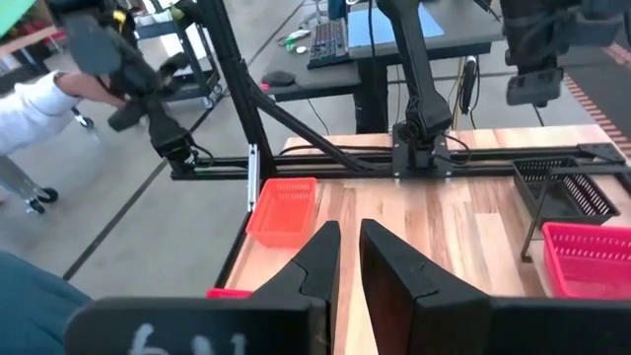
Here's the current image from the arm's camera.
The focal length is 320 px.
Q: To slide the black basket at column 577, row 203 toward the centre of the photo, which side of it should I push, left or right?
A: Right
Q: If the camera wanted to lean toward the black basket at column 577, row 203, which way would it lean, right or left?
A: Right
